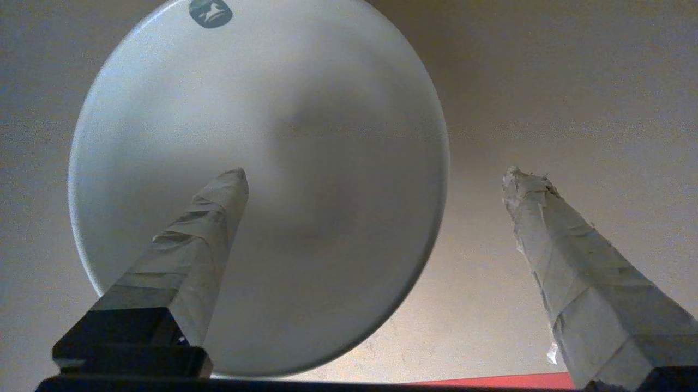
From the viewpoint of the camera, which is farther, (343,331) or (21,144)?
(21,144)

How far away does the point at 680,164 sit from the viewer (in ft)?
0.420

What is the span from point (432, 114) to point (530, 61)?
74 mm

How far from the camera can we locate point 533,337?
135 millimetres

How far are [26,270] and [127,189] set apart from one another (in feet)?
0.415

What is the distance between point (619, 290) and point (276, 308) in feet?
0.309

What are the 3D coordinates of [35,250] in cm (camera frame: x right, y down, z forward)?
(-17.0, 2.9, 18.8)

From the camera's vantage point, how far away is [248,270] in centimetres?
13.3

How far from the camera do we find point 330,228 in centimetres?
14.6

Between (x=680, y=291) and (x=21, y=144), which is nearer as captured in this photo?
(x=680, y=291)

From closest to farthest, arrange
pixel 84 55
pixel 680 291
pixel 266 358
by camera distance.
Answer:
pixel 266 358 → pixel 680 291 → pixel 84 55

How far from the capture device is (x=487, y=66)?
0.144m

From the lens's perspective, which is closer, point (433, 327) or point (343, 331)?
point (343, 331)

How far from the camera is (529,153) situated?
139 millimetres

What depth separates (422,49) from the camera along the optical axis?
150 mm

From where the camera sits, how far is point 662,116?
0.130 meters

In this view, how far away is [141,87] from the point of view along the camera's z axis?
118 millimetres

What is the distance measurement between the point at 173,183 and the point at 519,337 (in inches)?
5.80

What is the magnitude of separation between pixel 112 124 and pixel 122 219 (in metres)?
0.032

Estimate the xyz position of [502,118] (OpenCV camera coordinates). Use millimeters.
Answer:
(62, -32, 142)

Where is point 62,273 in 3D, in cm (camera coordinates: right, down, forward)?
(-15.2, 4.0, 18.4)

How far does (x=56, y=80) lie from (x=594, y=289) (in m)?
0.254

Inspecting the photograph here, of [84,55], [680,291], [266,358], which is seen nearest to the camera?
[266,358]
